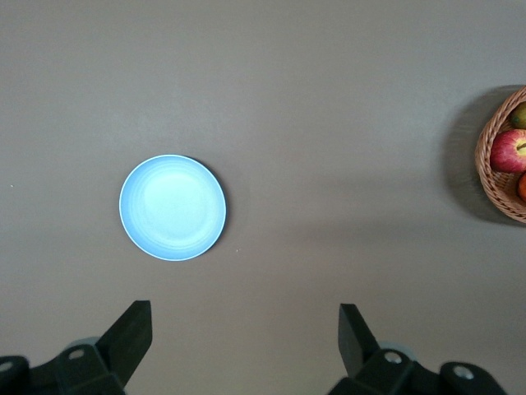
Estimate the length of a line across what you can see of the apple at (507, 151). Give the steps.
True span ≈ 6.7 cm
Opposite edges: (507, 131), (507, 172)
Span in pixels = 172 − 131 = 41 px
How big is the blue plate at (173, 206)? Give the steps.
True span ≈ 19.9 cm
Opposite edges: (119, 207), (225, 207)
Span in pixels = 225 − 119 = 106 px
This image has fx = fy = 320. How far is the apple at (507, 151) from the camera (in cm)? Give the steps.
Depth = focal length × true span ÷ span in pixels = 320 × 6.7 ÷ 41 = 52.3 cm
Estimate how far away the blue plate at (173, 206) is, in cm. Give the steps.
Depth = focal length × true span ÷ span in pixels = 320 × 19.9 ÷ 106 = 60.1 cm
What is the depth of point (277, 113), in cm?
58.0
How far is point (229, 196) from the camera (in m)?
0.61
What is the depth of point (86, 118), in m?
0.59
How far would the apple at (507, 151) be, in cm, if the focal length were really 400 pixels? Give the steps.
Depth = focal length × true span ÷ span in pixels = 400 × 6.7 ÷ 41 = 65.4 cm
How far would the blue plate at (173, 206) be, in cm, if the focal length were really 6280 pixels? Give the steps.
Depth = focal length × true span ÷ span in pixels = 6280 × 19.9 ÷ 106 = 1179.0 cm
